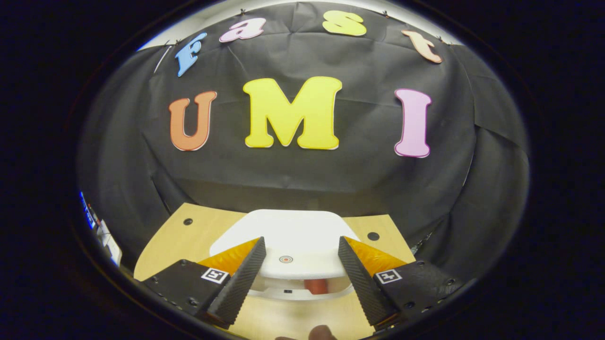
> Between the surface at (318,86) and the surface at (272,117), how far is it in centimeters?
The estimated distance from the surface at (318,86) to the surface at (272,117) is 19.3 cm.
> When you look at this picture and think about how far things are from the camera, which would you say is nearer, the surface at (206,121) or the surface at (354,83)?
Between the surface at (206,121) and the surface at (354,83), the lens is nearest to the surface at (354,83).
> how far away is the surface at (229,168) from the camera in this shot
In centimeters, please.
From where the picture was taken, the surface at (229,168) is about 54.1 cm away.
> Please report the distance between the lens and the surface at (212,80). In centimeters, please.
The camera depth at the surface at (212,80) is 40.8 cm.
